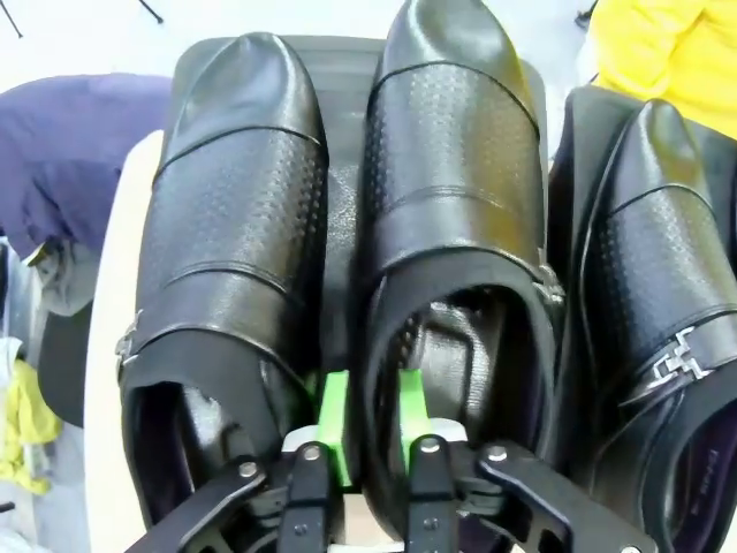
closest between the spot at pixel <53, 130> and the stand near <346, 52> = the stand near <346, 52>
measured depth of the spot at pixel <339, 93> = 205 millimeters
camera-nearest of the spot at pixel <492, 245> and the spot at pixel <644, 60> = the spot at pixel <492, 245>
